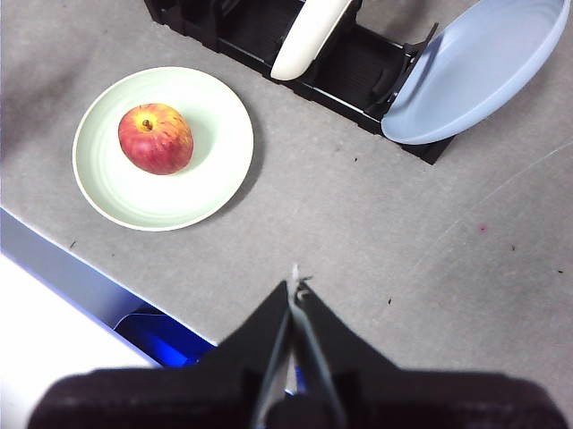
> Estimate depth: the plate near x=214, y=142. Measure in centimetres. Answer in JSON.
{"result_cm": 46.8}
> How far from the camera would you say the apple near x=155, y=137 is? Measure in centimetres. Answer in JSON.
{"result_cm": 40.0}
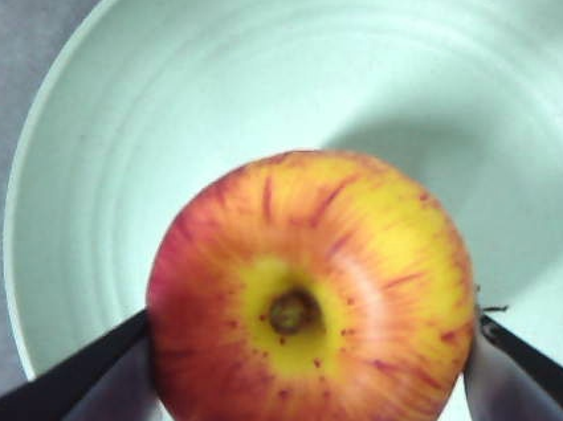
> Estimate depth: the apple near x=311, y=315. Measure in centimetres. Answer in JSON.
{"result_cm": 11.4}
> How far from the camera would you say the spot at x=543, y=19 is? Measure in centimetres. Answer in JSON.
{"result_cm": 15.0}
